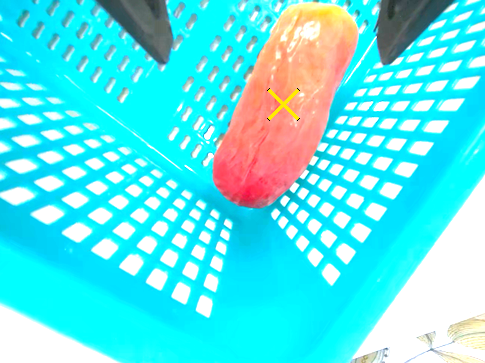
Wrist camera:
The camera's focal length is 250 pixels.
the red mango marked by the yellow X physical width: 4.8 cm
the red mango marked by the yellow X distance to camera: 12.9 cm
